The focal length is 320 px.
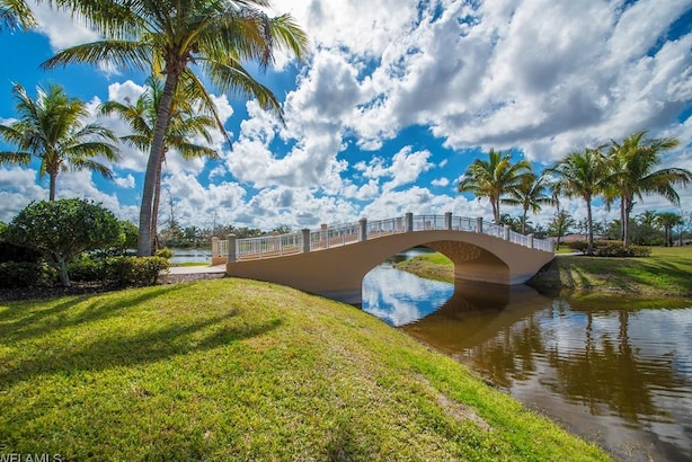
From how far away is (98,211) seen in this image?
7816 millimetres

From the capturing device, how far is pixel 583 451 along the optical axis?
394 centimetres

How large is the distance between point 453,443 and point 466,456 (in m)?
0.18

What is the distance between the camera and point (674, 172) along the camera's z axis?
20.5 meters

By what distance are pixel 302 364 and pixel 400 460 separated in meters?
1.78

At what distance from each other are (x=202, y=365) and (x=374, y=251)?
10.2 meters

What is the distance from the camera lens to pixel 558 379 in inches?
263

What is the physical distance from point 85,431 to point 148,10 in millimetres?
9774

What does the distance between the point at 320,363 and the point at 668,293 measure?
1976 cm

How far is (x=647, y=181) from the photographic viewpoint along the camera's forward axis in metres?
21.2

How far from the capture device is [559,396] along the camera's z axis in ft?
19.5

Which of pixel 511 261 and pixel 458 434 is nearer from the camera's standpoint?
pixel 458 434

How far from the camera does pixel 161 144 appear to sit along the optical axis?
893cm

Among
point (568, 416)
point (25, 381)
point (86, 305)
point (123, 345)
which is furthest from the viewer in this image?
point (86, 305)

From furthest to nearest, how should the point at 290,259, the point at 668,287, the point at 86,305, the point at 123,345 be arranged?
the point at 668,287 → the point at 290,259 → the point at 86,305 → the point at 123,345

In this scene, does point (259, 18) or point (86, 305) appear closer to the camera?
point (86, 305)

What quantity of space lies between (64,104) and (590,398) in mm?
20621

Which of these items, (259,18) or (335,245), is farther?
(335,245)

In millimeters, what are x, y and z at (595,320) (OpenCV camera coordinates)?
(9072, 3269, 11499)

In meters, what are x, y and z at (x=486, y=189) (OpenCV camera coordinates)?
(11.32, -3.29, 25.57)

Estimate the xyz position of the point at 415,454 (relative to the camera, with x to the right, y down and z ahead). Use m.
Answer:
(0.67, 2.18, 3.06)

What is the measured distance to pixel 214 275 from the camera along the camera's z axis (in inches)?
403

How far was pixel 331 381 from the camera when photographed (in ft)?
13.2
